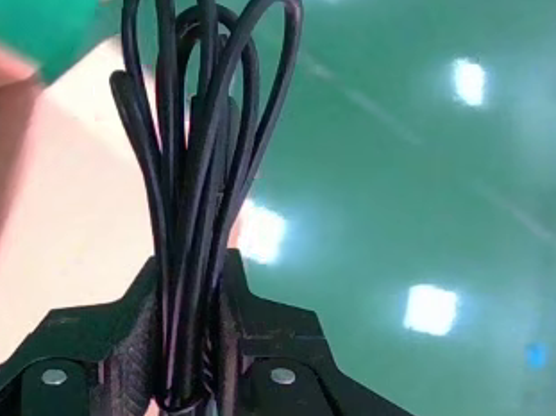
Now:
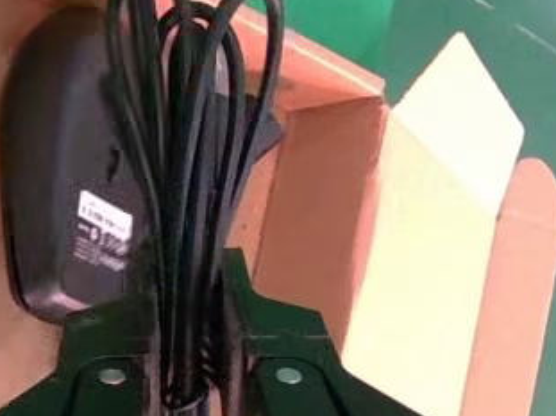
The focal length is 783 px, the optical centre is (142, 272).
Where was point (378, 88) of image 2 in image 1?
[32, 71]
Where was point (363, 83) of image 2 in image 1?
[24, 67]
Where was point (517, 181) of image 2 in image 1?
hidden
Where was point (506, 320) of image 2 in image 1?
hidden
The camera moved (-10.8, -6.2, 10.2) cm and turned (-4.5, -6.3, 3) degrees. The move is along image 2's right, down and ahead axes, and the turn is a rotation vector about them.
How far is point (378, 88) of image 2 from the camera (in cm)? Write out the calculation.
Match in image 1: (32, 71)
Lens distortion: small
Without the rotation = (32, 71) rotated by (4.5, 6.3, -3) degrees = (105, 10)
Parallax in x = 105 - 378 = -273 px
Pixels from centre = 105 - 142 = -37 px
Depth = (focal length · move right - pixels from centre · move ahead) / parallax = (783 · (-10.8) - (-37) · 10.2) / (-273) = (-8456.4 - (-377.4)) / (-273) = -8079 / (-273) = 29.6 cm
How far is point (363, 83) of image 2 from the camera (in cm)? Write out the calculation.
Match in image 1: (24, 67)
Lens distortion: small
Without the rotation = (24, 67) rotated by (4.5, 6.3, -3) degrees = (97, 7)
Parallax in x = 97 - 363 = -266 px
Pixels from centre = 97 - 142 = -45 px
Depth = (focal length · move right - pixels from centre · move ahead) / parallax = (783 · (-10.8) - (-45) · 10.2) / (-266) = (-8456.4 - (-459)) / (-266) = -7997.4 / (-266) = 30.1 cm
